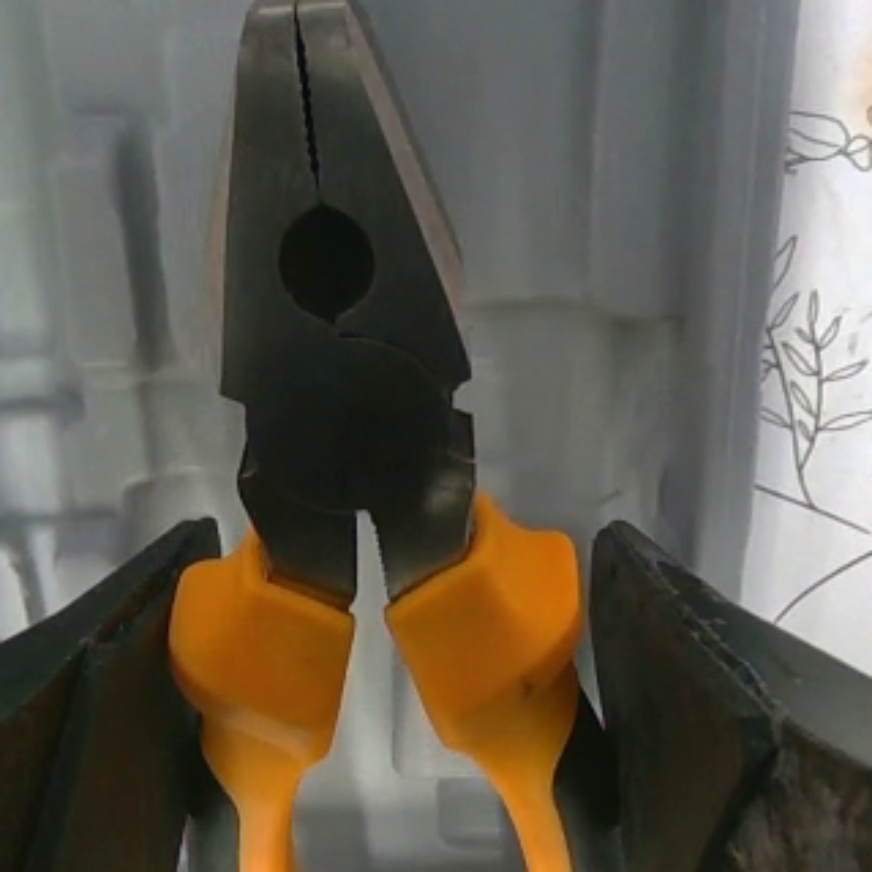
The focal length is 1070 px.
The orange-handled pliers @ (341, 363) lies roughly 5.7 centimeters from the fingertips.
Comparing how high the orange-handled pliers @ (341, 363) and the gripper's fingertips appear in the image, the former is higher.
